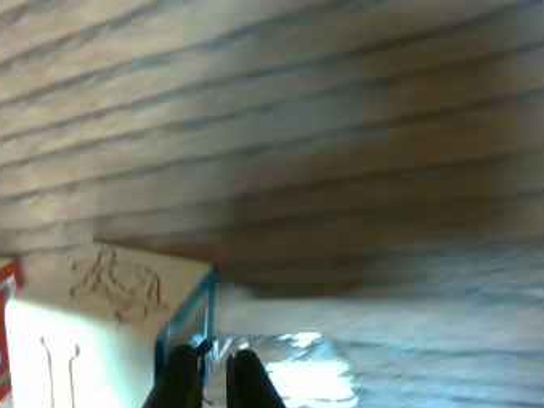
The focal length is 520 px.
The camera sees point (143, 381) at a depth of 8.8 cm.
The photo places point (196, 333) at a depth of 10.6 cm.
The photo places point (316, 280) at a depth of 10.8 cm.
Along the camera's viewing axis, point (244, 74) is 9.8 cm out.
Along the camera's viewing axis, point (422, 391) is 11.0 cm out.
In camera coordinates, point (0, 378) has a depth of 11.8 cm.
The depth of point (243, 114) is 10.1 cm.
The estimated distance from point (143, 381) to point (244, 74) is 5.8 cm.
